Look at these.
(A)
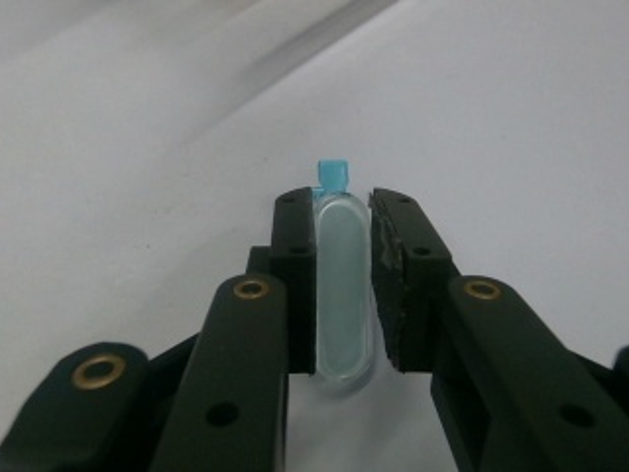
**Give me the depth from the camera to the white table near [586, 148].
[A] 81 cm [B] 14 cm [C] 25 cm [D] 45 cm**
B

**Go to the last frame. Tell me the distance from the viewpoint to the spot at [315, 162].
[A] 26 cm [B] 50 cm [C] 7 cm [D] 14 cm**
D

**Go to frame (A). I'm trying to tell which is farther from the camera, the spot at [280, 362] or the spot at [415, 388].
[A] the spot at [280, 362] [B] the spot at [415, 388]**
B

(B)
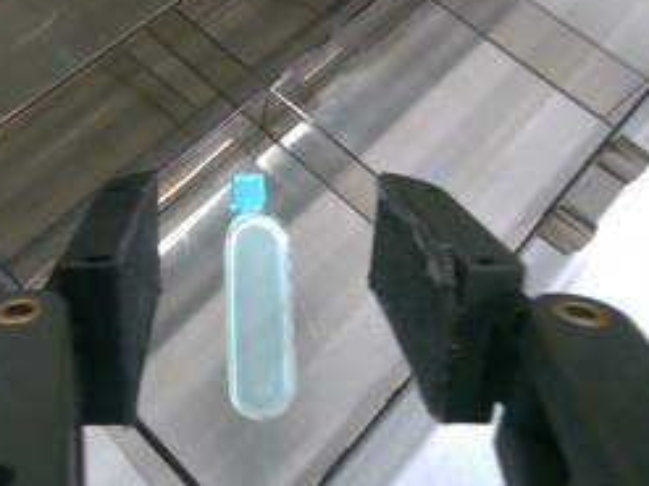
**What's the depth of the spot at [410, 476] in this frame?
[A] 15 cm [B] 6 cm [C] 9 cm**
A

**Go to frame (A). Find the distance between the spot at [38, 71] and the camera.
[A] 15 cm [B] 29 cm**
A

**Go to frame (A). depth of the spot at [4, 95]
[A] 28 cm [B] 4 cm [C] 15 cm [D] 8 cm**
C

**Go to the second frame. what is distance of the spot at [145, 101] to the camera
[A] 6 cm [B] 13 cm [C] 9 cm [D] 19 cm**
D

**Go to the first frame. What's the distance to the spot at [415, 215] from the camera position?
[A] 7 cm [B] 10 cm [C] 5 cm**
B

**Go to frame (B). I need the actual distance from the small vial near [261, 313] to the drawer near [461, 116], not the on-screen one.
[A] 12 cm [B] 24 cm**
A

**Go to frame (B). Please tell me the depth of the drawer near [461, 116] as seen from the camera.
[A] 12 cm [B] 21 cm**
B

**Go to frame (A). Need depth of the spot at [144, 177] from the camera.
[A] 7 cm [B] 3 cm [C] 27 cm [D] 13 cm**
D

